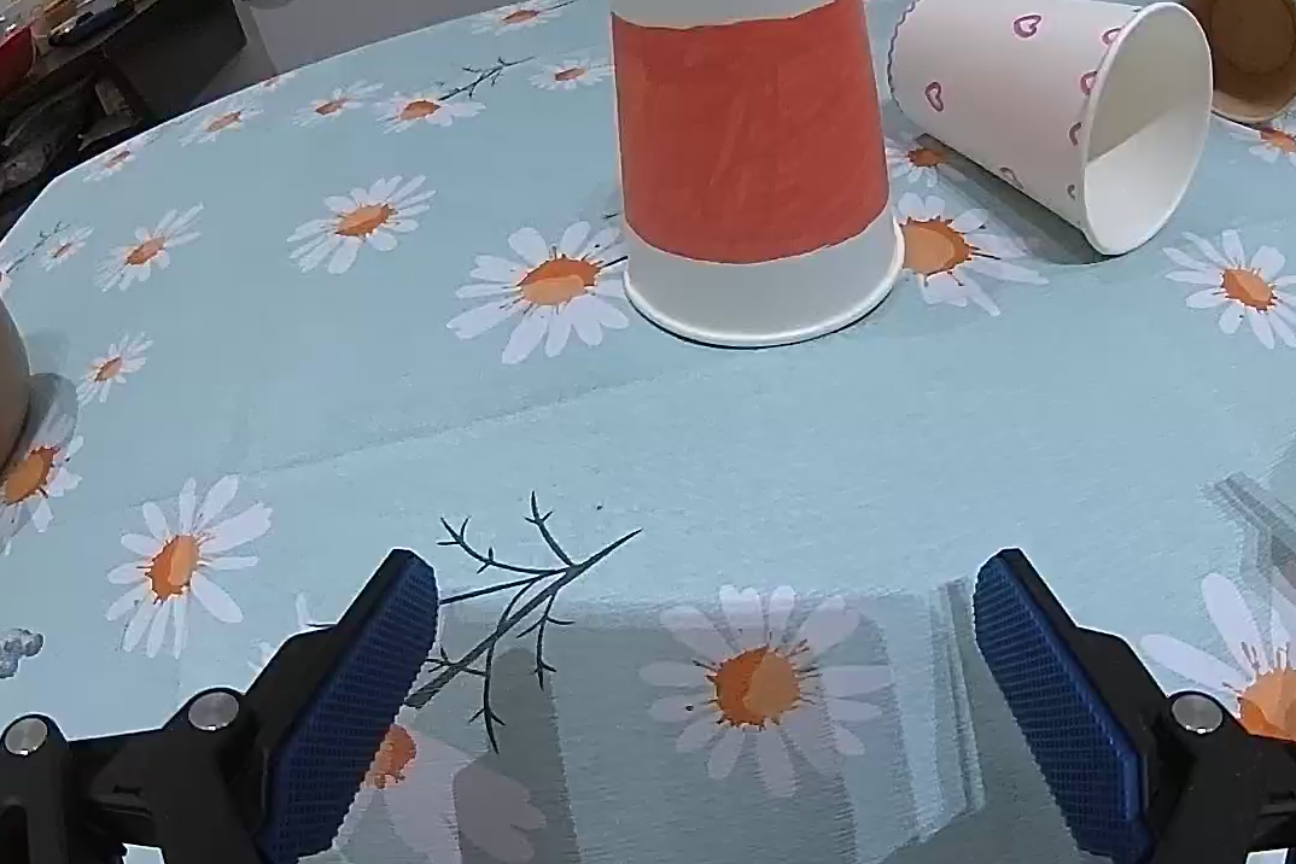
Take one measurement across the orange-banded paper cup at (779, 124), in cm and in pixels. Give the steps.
Actual span ~ 6.0 cm
Edge pixels: (618, 147), (880, 111)
Span in pixels = sqrt((880 - 618)**2 + (147 - 111)**2) = 264 px
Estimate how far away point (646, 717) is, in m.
0.117
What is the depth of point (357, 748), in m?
0.077
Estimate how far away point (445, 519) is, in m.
0.152
